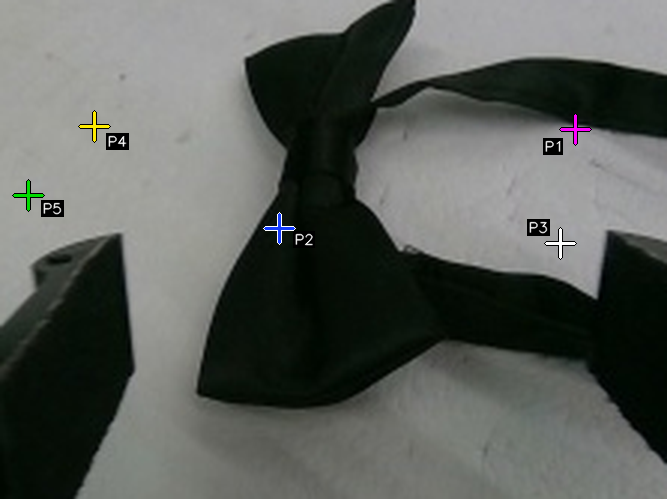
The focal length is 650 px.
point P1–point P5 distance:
0.136 m.
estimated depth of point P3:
0.142 m.
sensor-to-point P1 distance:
0.155 m.
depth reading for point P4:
0.172 m.
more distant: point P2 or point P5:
Point P5.
